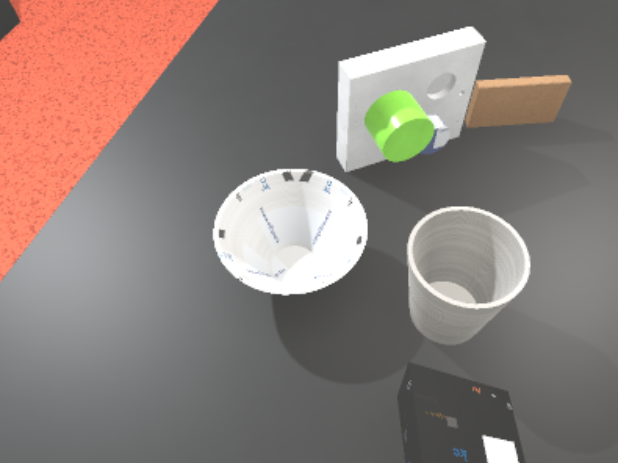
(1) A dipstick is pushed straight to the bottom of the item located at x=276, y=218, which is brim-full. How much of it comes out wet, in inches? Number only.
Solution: 2.0
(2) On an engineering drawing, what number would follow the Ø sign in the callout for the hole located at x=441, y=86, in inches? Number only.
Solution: 1.0
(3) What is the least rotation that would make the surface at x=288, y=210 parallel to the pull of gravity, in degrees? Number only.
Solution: 33
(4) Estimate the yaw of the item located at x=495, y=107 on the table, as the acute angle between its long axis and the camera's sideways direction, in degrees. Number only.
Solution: 4
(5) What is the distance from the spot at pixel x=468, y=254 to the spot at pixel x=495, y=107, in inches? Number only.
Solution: 6.8
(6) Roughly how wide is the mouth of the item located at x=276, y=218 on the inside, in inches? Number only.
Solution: 3.9
